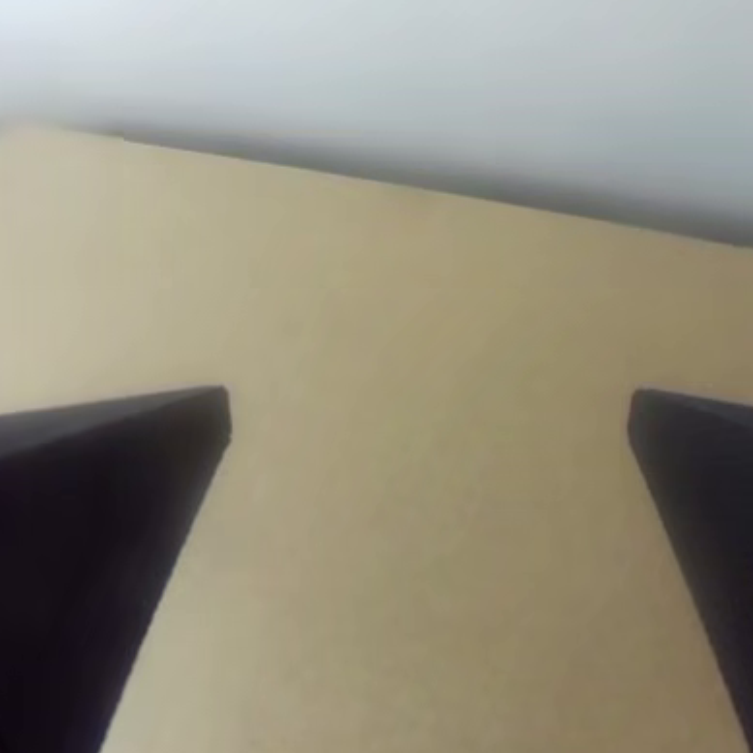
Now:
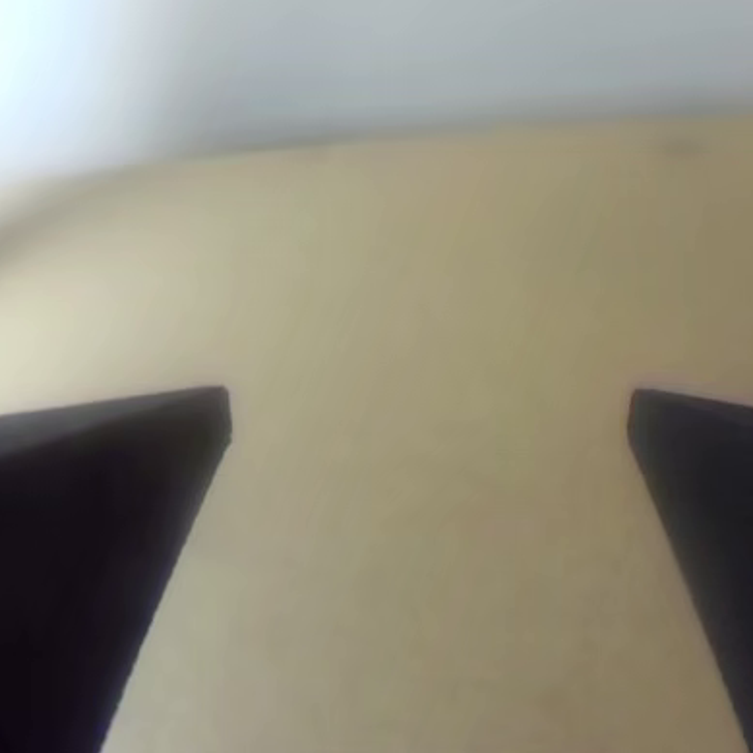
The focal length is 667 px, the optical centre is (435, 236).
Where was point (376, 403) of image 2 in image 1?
[481, 554]
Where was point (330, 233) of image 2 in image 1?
[439, 318]
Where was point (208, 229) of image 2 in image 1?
[297, 270]
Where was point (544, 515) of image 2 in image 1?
[628, 702]
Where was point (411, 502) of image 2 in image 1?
[507, 668]
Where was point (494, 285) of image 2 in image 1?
[613, 437]
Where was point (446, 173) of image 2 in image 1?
[571, 269]
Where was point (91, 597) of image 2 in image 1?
on the gripper
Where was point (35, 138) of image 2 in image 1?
[96, 71]
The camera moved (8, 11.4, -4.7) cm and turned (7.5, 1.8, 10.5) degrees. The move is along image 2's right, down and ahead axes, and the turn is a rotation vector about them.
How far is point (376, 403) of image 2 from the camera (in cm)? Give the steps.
Match in image 1: (481, 554)
Lens distortion: too large to triangulate
Estimated depth ~ 34.8 cm
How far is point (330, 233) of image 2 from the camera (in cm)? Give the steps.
Match in image 1: (439, 318)
Lens distortion: small
Without the rotation = (439, 318) rotated by (-7.5, -1.8, -10.5) degrees = (441, 408)
Parallax in y = 408 - 233 = 175 px
Pixels from centre = 408 - 236 = 172 px
Depth = (focal length * move down - pixels from centre * move ahead) / parallax = (667 * 11.4 - 172 * (-4.7)) / 175 = (7603.8 - (-808.4)) / 175 = 8412.2 / 175 = 48.1 cm
